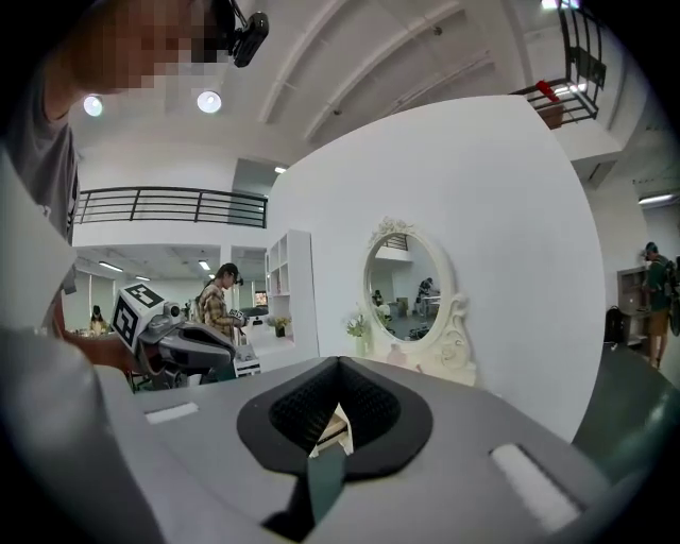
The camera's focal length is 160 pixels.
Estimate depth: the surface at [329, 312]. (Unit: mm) Roughly 1386 mm.
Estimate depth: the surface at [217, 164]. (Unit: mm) Roughly 2859 mm.
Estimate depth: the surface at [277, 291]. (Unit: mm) Roughly 1945 mm.
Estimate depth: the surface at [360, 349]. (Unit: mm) Roughly 889 mm.
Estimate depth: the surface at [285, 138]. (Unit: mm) Roughly 3649 mm.
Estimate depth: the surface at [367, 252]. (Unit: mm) Roughly 967 mm.
